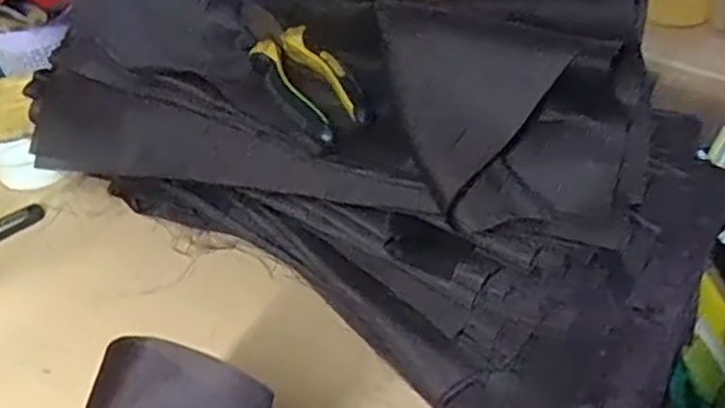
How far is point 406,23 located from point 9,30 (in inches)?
14.51

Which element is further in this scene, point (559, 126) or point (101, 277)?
point (101, 277)

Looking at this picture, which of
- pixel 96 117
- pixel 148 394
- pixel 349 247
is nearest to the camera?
pixel 148 394

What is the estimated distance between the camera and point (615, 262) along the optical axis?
49.1cm

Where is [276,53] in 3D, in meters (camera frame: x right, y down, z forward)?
(-0.072, -0.124, 0.576)

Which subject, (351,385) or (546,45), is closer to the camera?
(546,45)

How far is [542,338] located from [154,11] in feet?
1.304

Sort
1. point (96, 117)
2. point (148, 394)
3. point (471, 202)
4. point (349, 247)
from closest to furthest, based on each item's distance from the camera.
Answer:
1. point (148, 394)
2. point (471, 202)
3. point (349, 247)
4. point (96, 117)

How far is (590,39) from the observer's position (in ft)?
1.401

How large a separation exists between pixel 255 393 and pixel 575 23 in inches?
11.34

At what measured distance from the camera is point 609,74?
422 mm

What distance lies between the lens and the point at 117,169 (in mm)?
533

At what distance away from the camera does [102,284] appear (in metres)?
0.566

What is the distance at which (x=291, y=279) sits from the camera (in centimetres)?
54.7

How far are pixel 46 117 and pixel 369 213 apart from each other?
0.961ft

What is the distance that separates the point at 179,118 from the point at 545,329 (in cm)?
30.3

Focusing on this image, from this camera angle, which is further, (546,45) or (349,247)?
(349,247)

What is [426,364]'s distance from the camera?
0.473 m

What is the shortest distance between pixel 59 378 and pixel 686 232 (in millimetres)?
465

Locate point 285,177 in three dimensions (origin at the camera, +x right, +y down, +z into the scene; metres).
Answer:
(-0.056, -0.019, 0.503)

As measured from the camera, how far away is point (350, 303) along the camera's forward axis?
503 mm

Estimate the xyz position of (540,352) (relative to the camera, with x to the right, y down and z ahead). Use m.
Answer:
(0.111, 0.092, 0.474)

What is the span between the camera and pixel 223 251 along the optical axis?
58.1 centimetres
